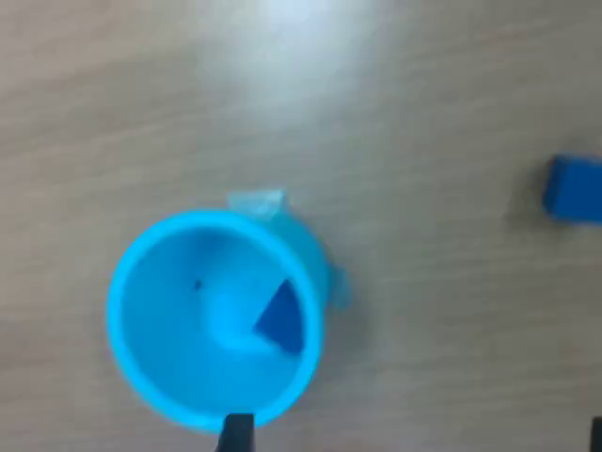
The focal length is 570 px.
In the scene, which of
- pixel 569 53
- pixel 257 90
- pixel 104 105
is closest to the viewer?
pixel 569 53

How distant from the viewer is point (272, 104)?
0.996ft

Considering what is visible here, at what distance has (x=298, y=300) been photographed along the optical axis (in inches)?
11.54

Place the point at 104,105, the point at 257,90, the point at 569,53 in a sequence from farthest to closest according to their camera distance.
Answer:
the point at 104,105 → the point at 257,90 → the point at 569,53

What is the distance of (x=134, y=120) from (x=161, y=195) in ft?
0.144

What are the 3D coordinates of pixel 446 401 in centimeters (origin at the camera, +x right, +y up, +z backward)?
(8.0, -9.5, -31.6)

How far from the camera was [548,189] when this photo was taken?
276 millimetres

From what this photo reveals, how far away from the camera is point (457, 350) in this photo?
0.309 metres

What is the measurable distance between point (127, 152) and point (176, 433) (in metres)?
0.174

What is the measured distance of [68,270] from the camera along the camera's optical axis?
1.150 feet

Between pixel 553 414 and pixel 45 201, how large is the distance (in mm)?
309

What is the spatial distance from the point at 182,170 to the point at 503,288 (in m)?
0.184

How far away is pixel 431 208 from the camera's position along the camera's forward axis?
0.973ft

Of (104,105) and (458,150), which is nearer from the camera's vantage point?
(458,150)

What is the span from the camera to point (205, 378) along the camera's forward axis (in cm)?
29.8

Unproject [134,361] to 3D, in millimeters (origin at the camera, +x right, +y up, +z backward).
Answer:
(-77, -62, -270)

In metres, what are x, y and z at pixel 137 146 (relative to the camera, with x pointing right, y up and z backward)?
(-0.091, 0.046, -0.325)

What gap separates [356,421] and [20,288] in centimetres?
22.1

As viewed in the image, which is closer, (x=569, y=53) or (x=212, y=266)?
(x=569, y=53)

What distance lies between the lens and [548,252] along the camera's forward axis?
0.948ft

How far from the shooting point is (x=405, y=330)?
0.313 meters

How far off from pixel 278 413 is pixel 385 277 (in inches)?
3.72
